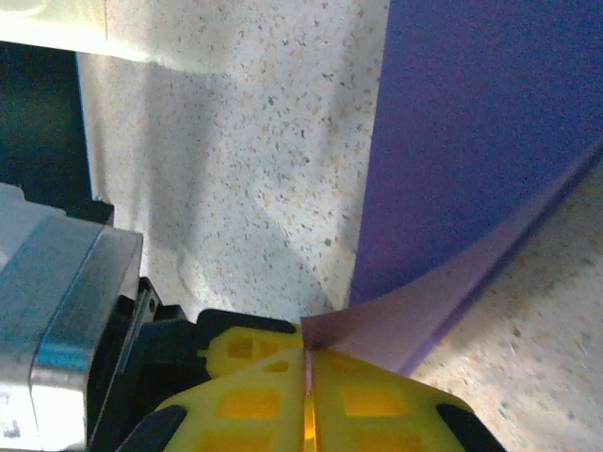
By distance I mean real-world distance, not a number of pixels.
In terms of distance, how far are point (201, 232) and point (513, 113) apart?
8.33 inches

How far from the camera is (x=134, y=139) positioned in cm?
36.9

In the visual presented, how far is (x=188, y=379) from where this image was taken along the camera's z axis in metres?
0.132

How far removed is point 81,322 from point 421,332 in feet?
0.324

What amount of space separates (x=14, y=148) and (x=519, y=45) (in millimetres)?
724

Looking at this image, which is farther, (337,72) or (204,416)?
(337,72)

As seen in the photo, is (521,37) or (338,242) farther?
(338,242)

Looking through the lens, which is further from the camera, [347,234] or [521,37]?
[347,234]

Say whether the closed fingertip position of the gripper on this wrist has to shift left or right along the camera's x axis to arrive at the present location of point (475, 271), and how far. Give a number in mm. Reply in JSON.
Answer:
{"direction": "right", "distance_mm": 49}

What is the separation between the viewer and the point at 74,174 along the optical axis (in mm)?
638

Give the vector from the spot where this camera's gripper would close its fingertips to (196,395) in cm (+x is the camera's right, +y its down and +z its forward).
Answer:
(-2.1, -0.4, -2.6)

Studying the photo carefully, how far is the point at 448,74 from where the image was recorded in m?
0.103

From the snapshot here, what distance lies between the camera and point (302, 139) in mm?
161

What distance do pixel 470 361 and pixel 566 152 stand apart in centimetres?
6.4

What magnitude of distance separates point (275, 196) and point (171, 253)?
17.0 cm

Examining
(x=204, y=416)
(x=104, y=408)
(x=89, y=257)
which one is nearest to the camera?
(x=204, y=416)

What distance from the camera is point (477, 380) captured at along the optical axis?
0.109 m

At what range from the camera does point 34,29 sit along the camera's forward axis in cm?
37.7

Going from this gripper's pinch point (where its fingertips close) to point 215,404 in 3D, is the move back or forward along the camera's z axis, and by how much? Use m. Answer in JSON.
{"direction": "back", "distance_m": 0.028}

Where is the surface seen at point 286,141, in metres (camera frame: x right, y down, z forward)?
(-0.007, -0.041, 0.170)

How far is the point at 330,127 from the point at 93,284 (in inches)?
4.04

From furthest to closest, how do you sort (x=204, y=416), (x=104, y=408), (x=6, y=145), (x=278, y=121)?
(x=6, y=145), (x=278, y=121), (x=104, y=408), (x=204, y=416)

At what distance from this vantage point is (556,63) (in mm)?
83

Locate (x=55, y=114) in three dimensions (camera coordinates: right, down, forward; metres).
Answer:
(-0.418, -0.195, 0.615)

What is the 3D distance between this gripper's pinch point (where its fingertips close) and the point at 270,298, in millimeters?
105

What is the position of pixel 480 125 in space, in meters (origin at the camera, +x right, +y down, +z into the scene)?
(0.048, -0.028, 0.098)

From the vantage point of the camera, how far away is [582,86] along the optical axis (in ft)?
0.263
